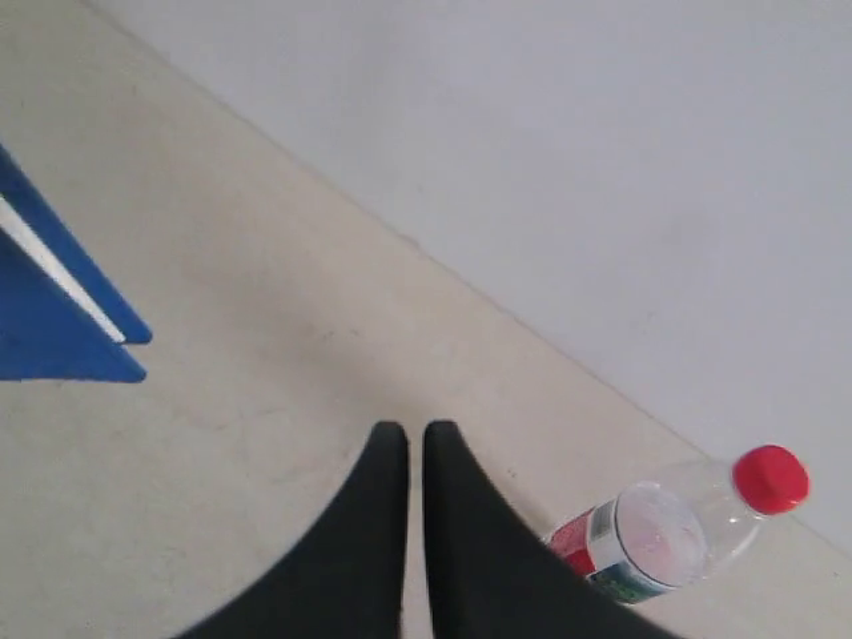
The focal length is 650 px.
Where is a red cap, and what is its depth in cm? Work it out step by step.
Pixel: (770, 478)
Endpoints: (748, 503), (794, 457)
Size in pixels = sqrt((794 - 748)^2 + (503 - 457)^2) = 65 px
Real size ≈ 3.4 cm
Distance from the camera = focal length * real size / size in pixels = 650 * 3.4 / 65 = 34.0 cm
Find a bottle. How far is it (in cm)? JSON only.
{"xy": [672, 529], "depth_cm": 38.1}
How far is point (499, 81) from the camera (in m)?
0.49
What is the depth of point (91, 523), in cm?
42.4
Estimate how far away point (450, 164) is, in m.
0.56
